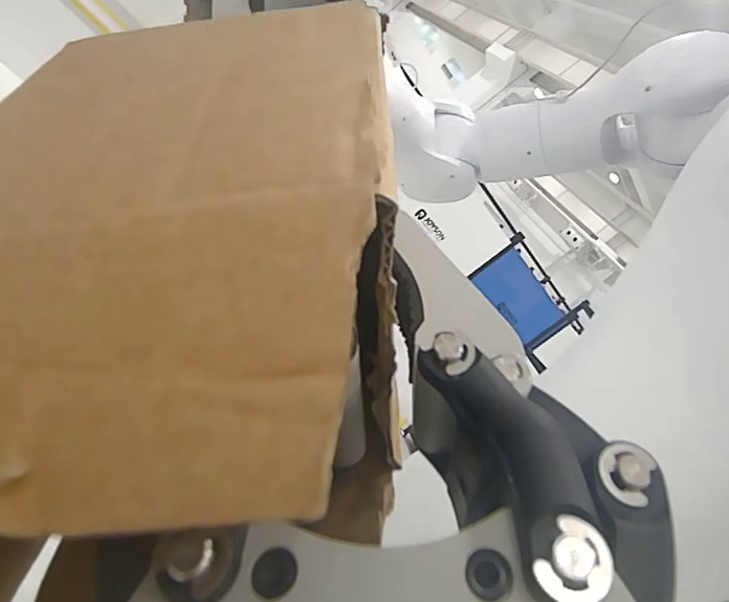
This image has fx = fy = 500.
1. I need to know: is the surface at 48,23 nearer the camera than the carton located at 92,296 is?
no
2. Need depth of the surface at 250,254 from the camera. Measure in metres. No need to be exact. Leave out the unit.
0.07
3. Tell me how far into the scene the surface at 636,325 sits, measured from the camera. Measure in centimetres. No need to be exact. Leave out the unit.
36
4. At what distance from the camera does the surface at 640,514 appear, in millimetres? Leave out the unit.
71
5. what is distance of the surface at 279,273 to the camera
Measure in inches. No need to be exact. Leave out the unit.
3
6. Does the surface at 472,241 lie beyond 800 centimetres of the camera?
no
